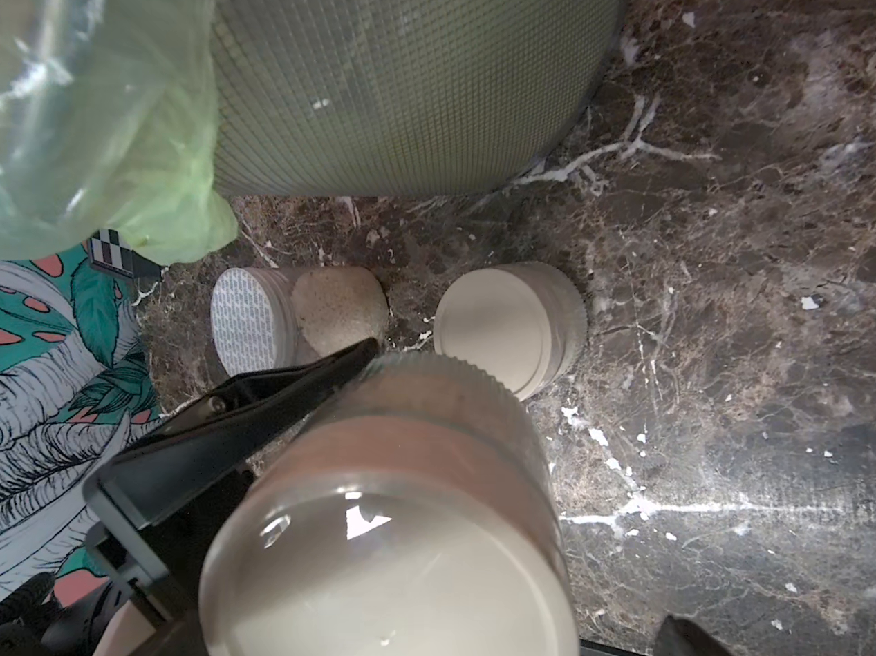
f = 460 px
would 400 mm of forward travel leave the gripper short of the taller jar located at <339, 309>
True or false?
false
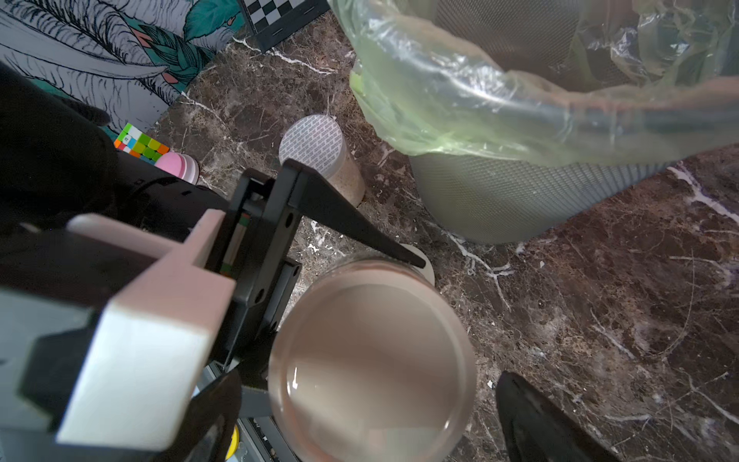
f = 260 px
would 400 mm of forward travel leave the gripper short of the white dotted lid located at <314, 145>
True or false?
false
